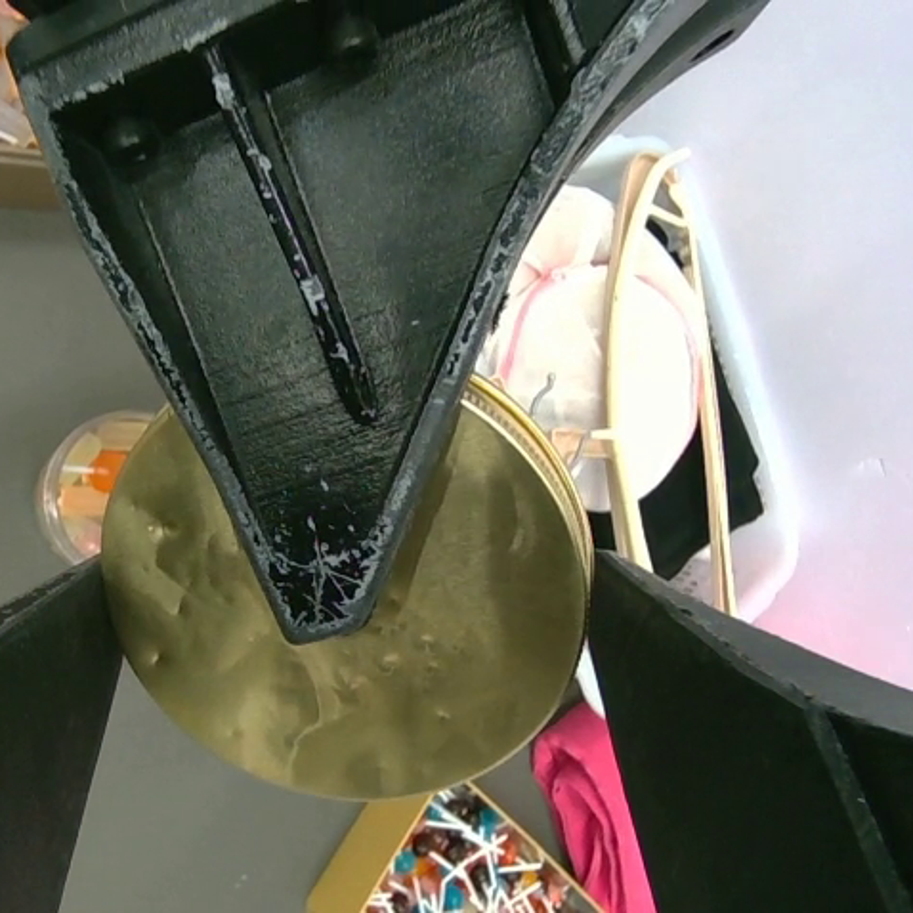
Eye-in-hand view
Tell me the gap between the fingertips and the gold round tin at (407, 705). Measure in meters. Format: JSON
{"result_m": 0.035}
